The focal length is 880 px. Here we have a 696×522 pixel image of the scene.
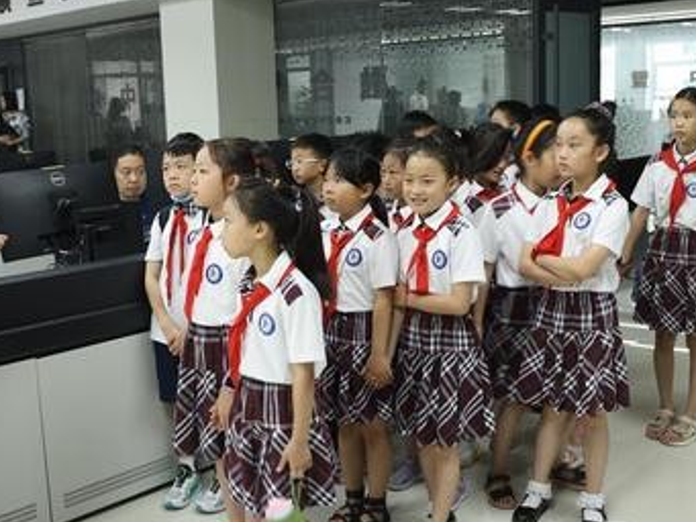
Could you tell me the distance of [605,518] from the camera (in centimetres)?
281

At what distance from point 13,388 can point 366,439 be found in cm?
108

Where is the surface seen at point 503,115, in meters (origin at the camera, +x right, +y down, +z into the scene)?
(0.68, -0.64, 3.93)

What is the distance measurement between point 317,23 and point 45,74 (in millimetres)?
4813

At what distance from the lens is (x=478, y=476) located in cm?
325

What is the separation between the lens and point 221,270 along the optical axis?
8.10ft

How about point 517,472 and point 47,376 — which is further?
point 517,472

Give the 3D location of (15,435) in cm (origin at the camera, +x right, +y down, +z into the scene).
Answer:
(-102, 53, 262)

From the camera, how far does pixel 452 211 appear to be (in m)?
2.47

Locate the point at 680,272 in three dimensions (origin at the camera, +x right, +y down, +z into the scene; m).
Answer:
(1.25, 0.04, 3.44)

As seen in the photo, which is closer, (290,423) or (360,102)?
(290,423)

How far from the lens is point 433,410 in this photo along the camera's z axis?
98.2 inches

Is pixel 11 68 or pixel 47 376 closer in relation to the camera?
pixel 47 376

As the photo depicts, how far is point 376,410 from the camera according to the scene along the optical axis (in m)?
2.61

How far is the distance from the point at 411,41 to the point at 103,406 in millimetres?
5325

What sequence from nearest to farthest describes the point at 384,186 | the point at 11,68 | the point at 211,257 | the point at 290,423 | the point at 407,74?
the point at 290,423 < the point at 211,257 < the point at 384,186 < the point at 407,74 < the point at 11,68

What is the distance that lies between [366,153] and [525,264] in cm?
56

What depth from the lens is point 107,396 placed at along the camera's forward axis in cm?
286

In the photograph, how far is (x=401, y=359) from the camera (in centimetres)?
260

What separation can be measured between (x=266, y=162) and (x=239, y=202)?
665mm

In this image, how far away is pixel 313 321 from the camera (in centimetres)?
201

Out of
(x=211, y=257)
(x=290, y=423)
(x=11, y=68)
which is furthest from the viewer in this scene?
(x=11, y=68)

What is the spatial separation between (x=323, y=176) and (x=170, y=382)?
885 mm
